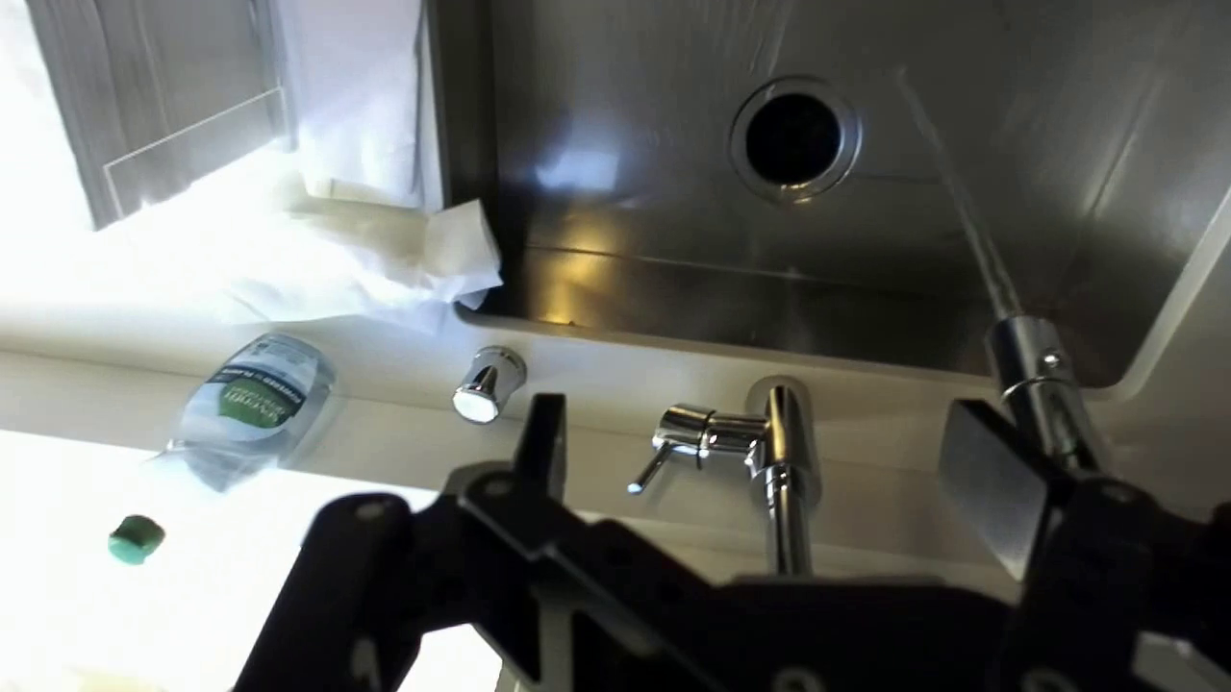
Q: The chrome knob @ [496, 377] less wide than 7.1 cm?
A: Yes
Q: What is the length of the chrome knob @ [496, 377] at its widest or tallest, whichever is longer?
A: Roughly 7.3 cm.
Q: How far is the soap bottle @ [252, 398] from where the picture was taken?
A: The soap bottle @ [252, 398] sits about 56.4 cm away.
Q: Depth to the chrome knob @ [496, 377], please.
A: About 59.4 cm.
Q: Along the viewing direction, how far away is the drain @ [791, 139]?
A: The drain @ [791, 139] sits about 66.1 cm away.
